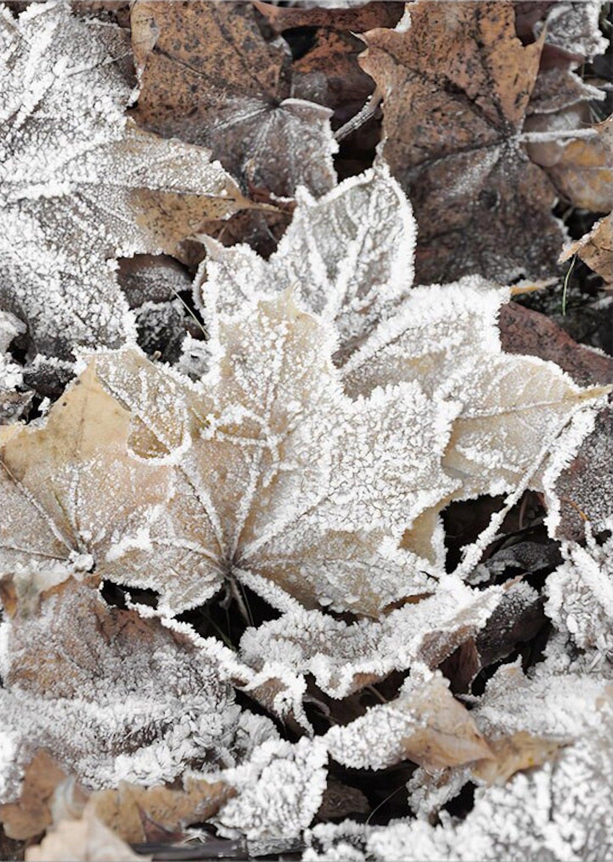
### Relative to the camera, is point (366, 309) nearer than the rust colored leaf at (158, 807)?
No

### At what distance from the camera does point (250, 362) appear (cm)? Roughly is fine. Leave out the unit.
41

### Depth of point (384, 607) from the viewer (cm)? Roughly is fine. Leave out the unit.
41

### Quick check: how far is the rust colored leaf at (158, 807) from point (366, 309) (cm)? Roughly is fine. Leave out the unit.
18

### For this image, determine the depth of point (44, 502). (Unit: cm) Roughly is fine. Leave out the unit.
40

